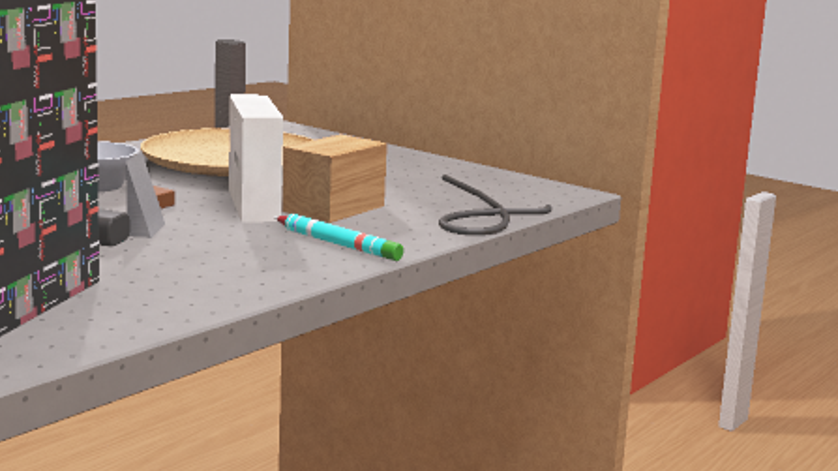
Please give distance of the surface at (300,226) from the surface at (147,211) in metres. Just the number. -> 0.126
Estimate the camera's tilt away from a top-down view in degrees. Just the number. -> 74
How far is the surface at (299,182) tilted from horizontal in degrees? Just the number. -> 90
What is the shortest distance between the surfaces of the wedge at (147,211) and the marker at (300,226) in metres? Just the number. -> 0.091
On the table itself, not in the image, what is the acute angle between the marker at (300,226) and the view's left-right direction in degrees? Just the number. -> 38
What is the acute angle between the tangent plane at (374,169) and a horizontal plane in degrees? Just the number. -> 90
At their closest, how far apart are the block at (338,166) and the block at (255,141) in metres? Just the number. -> 0.005
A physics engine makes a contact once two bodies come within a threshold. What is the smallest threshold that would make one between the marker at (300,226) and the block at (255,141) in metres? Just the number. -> 0.012
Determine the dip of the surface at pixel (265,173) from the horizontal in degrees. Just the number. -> 90
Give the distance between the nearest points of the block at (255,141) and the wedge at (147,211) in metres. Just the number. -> 0.064
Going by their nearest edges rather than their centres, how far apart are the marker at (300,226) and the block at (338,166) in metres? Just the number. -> 0.033
